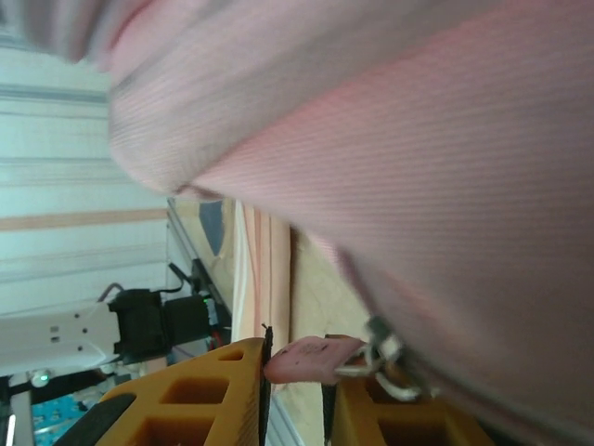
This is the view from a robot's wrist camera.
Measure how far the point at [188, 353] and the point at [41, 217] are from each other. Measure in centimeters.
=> 37.8 cm
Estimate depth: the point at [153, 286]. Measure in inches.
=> 32.7 in
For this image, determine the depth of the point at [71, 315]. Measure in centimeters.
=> 39.2 cm
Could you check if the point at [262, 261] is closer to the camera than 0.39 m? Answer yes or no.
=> yes
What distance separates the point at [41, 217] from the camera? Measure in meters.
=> 0.641 m
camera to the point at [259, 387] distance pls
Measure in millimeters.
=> 72 mm
